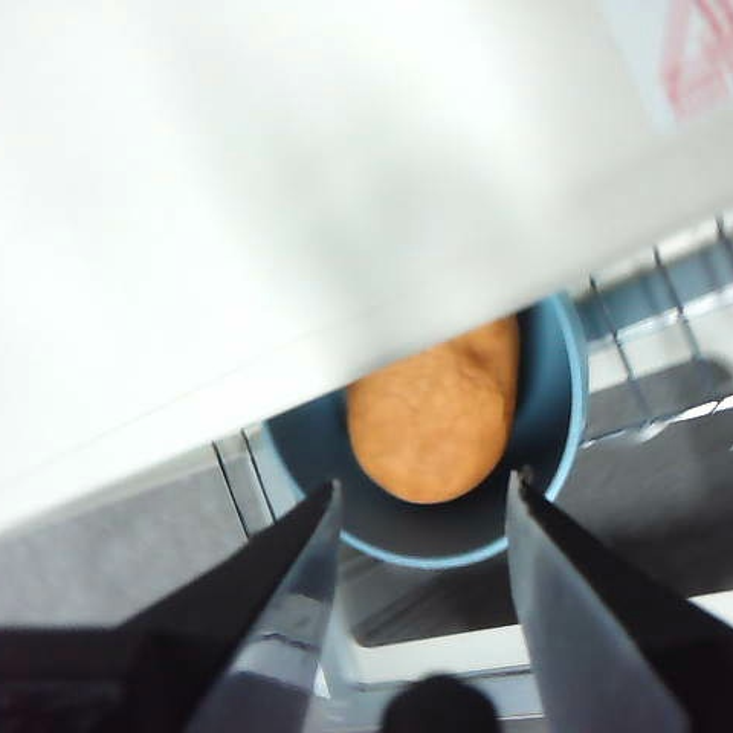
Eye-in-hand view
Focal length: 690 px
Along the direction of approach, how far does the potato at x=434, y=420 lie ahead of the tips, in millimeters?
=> 84 mm.
